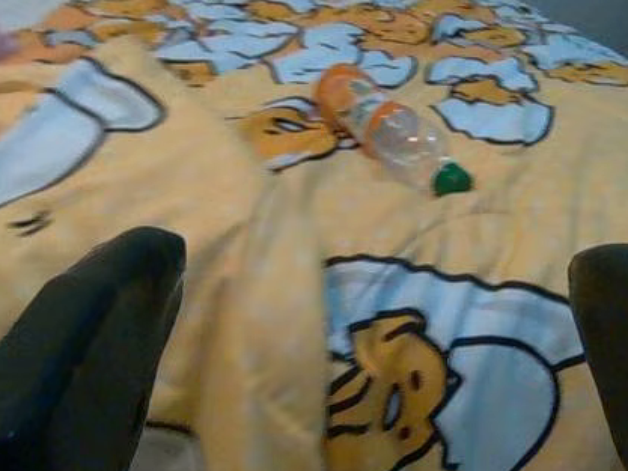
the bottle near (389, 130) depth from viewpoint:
0.53 metres
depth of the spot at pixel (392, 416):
0.39 metres
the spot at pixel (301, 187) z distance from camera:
0.46 metres
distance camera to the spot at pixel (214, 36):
0.82 metres
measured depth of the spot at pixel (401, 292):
0.40 metres
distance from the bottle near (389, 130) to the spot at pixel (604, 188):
0.18 metres
